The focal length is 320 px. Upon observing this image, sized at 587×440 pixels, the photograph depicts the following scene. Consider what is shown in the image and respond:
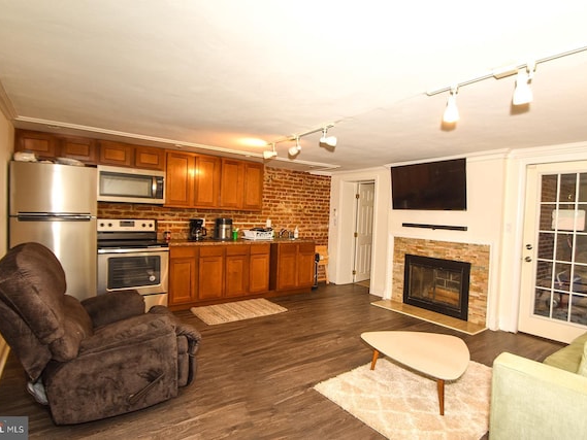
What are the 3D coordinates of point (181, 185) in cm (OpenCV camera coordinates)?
(-163, -49, 456)

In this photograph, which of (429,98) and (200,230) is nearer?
(429,98)

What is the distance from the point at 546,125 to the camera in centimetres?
294

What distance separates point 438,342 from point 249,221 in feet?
12.0

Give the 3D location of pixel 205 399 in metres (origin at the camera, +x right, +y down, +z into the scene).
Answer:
(-0.67, 1.36, 2.39)

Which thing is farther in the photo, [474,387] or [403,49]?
[474,387]

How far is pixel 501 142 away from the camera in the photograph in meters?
3.64

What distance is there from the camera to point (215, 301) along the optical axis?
472 cm

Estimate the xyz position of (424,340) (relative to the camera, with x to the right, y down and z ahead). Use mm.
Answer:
(1134, 1047, 2787)

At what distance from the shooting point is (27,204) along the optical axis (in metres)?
3.17

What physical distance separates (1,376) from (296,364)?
247 centimetres

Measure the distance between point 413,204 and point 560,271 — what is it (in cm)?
194

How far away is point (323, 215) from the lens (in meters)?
6.57

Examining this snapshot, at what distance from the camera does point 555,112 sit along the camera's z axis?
2.59 meters

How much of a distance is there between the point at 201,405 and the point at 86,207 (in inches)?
98.4

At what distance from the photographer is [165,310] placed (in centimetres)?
264

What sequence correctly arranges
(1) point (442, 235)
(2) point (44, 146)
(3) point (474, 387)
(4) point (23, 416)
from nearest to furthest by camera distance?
(4) point (23, 416), (3) point (474, 387), (2) point (44, 146), (1) point (442, 235)

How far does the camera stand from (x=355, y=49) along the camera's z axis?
1.72 m

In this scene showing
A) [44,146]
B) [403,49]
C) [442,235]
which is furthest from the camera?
[442,235]

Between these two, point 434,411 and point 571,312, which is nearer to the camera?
point 434,411

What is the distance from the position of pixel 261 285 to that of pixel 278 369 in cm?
232

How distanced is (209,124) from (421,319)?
3707mm

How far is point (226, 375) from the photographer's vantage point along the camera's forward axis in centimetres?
274
